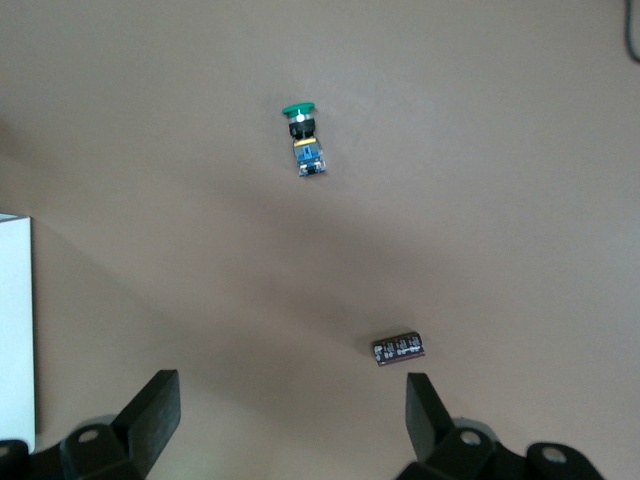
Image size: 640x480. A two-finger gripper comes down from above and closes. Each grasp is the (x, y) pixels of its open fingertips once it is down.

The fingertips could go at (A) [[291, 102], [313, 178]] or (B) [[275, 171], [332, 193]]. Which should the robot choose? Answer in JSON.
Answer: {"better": "A", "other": "slips"}

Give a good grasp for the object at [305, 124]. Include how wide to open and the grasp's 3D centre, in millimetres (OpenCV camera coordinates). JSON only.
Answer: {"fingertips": [[285, 145], [326, 135]], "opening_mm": 49, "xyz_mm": [-20, -118, 451]}

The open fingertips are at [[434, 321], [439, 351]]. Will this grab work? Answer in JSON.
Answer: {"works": false, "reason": "misses"}

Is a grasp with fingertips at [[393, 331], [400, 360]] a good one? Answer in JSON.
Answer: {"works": true}

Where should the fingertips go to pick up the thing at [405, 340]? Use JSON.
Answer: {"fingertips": [[364, 354], [430, 334]]}

